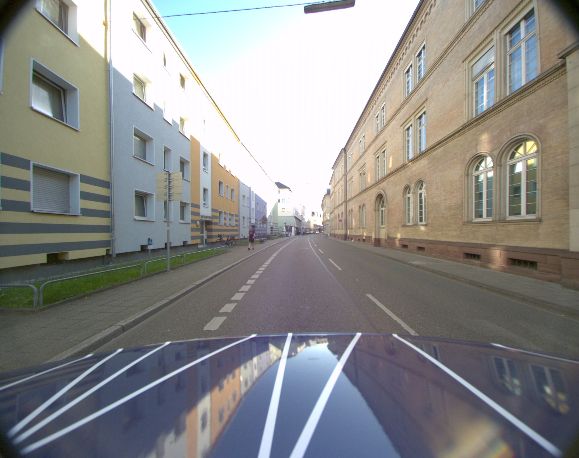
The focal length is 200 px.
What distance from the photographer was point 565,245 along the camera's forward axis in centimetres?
540

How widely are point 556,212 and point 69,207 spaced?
14550mm

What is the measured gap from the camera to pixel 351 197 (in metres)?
28.7

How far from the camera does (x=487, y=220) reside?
26.0ft

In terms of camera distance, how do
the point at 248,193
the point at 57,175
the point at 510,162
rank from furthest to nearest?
the point at 248,193 > the point at 510,162 > the point at 57,175

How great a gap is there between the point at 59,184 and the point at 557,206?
1461 cm

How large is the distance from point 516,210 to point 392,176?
932 centimetres

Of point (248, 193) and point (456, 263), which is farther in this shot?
point (248, 193)

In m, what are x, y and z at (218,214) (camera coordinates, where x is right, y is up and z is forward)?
(-6.41, 1.48, 18.15)

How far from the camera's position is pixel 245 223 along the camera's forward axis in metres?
26.8

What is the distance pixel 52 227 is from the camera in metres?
5.95

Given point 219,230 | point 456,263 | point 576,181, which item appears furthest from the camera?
point 219,230

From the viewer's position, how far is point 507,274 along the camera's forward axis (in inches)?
268

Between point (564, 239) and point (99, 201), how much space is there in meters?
14.5

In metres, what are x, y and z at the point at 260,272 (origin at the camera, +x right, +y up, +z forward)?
(-1.19, -1.65, 8.14)

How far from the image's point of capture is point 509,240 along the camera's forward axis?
6869mm

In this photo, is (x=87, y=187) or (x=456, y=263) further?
(x=456, y=263)

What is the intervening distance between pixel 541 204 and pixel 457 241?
3.45m

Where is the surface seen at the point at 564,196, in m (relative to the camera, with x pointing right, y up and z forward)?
(7.33, 0.94, 5.44)

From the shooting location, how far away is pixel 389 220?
16.3 m

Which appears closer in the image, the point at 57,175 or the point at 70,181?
the point at 57,175

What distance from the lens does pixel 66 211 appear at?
21.5 ft

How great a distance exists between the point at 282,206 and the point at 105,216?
2343 inches
